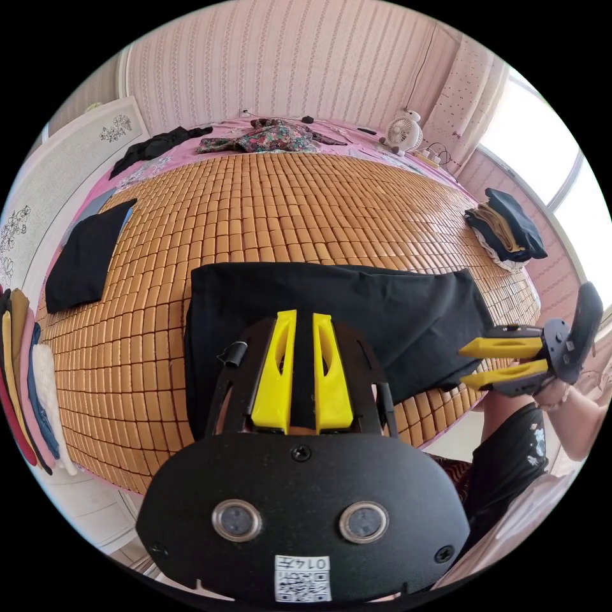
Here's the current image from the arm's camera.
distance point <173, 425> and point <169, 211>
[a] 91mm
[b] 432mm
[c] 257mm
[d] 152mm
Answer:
b
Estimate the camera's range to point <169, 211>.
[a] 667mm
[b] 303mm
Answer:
b
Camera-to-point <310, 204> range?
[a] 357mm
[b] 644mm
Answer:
a
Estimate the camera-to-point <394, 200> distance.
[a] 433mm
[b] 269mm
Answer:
a
